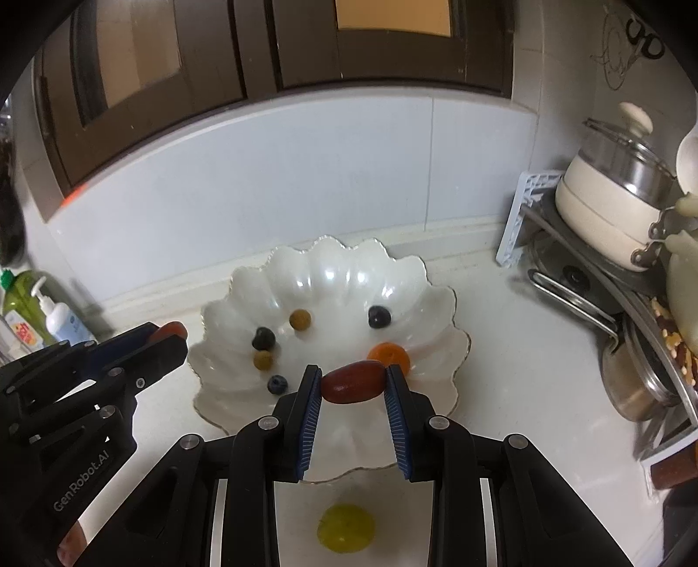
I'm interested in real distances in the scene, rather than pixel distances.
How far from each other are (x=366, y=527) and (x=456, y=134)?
1.415ft

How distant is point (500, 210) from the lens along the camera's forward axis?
38.5 cm

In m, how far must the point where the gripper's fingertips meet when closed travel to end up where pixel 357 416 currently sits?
0.15

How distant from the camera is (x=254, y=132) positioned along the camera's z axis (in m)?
0.24

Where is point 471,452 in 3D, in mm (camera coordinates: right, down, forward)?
(33, 43, 61)

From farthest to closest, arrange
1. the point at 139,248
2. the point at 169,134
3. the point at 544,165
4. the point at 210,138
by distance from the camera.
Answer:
the point at 544,165, the point at 139,248, the point at 169,134, the point at 210,138

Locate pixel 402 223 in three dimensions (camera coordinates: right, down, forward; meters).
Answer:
(0.070, -0.111, 0.373)

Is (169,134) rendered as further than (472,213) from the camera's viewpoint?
No

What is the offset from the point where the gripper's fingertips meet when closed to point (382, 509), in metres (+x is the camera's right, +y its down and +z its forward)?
(0.026, 0.158, 0.065)

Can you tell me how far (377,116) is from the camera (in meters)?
0.25

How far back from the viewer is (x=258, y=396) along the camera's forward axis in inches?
10.55

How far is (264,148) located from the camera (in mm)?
255

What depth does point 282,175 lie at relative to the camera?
285 mm

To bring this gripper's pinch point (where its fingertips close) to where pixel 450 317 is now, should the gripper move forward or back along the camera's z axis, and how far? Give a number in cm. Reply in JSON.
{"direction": "forward", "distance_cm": 13.4}

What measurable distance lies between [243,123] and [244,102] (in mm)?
71

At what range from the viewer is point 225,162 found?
25.4cm

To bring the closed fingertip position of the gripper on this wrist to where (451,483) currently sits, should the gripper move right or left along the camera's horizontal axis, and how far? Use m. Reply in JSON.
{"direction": "right", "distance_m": 0.023}

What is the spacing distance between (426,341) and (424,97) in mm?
284

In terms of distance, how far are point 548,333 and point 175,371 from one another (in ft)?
1.72

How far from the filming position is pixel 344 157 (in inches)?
11.22

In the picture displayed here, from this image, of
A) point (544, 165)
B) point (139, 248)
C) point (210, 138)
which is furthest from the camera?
point (544, 165)

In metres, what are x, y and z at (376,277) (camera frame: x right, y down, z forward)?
(0.029, -0.029, 0.338)

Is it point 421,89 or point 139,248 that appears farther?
point 139,248

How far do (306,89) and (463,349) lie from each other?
35.2cm

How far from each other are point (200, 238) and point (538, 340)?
0.48 meters

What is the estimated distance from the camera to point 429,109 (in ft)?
0.83

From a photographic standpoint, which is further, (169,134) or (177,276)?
(177,276)
